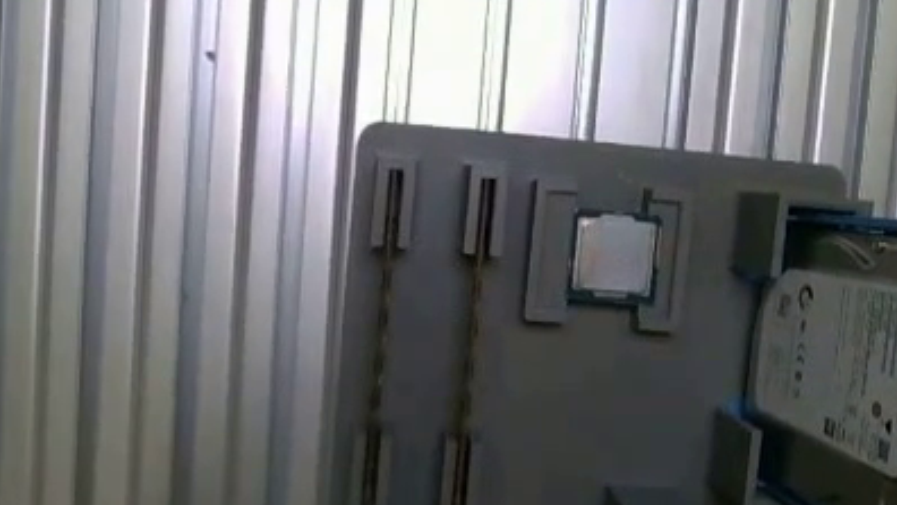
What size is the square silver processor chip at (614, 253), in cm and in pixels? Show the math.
Actual span ≈ 3.6 cm
Opposite edges: (610, 301), (619, 213)
Apparent span = √((619 − 610)² + (301 − 213)²) = 88 px
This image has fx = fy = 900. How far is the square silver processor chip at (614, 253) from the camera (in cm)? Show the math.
Depth = focal length × actual span ÷ apparent span = 900 × 3.6 ÷ 88 = 36.8 cm
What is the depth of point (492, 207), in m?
0.348
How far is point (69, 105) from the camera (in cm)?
36.2
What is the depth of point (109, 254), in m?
0.368
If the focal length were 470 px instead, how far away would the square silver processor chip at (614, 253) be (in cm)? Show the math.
Depth = focal length × actual span ÷ apparent span = 470 × 3.6 ÷ 88 = 19.2 cm
